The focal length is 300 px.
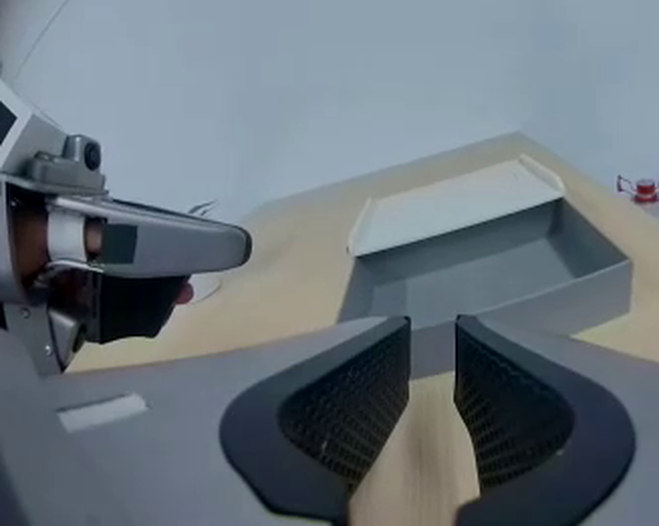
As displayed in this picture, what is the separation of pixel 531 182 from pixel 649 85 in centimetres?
90.7

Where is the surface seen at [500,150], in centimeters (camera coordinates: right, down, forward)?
(43.9, -28.4, 66.6)

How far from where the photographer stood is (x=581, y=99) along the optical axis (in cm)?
62.1

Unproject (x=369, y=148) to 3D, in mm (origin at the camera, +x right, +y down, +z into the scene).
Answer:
(121, -378, 968)

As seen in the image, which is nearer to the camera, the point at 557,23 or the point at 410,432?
the point at 410,432

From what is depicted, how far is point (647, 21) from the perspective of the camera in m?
0.38

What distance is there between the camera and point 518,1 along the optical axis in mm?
545

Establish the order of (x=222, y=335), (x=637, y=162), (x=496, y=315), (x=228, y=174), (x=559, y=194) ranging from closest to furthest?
(x=496, y=315) → (x=559, y=194) → (x=222, y=335) → (x=637, y=162) → (x=228, y=174)

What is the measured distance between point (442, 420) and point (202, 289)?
1.613 ft

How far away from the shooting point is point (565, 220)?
0.25m

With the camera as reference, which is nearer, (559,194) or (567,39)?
(559,194)

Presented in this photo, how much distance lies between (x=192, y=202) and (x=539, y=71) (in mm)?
1475

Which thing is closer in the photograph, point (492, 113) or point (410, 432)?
point (410, 432)

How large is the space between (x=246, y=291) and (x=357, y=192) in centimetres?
42.5

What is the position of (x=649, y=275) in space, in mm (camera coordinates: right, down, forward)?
(274, 34, 179)

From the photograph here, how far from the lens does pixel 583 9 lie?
0.47 meters

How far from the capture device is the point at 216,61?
1012 mm

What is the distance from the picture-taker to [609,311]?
0.18 m

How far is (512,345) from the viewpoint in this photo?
8.0 cm

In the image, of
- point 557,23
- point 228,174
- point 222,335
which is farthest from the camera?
point 228,174

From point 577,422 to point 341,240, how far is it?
0.54 metres

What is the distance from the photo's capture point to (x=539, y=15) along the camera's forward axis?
0.54 metres

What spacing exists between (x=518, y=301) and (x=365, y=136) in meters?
0.88
